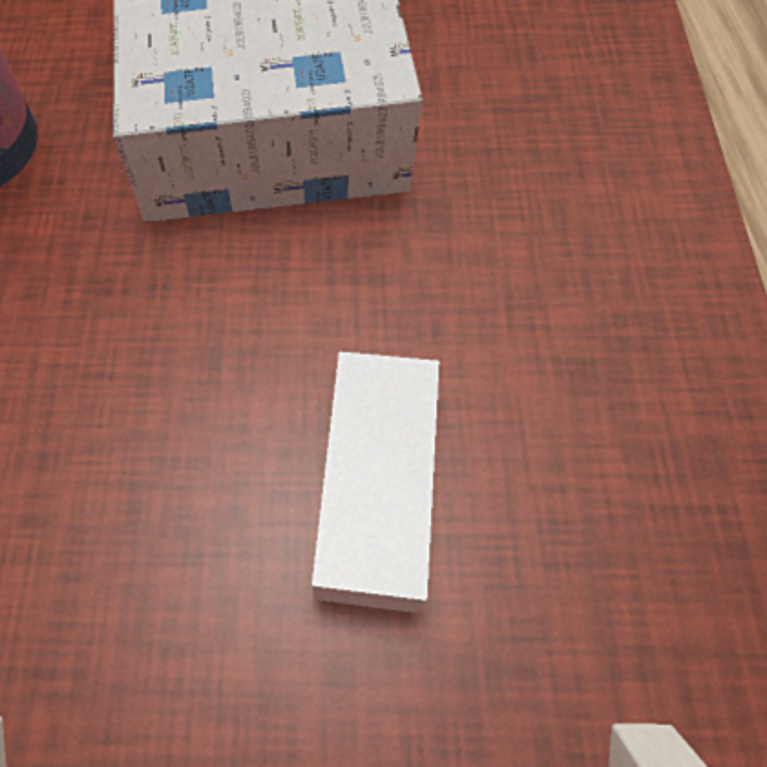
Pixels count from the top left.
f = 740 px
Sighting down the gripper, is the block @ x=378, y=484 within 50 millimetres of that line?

Yes.

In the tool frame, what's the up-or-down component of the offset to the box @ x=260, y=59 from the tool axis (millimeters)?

Up by 142 millimetres.

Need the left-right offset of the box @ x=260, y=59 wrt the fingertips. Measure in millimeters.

Left by 18 millimetres.

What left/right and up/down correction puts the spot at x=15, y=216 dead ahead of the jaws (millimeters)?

Left by 130 millimetres, up by 83 millimetres.

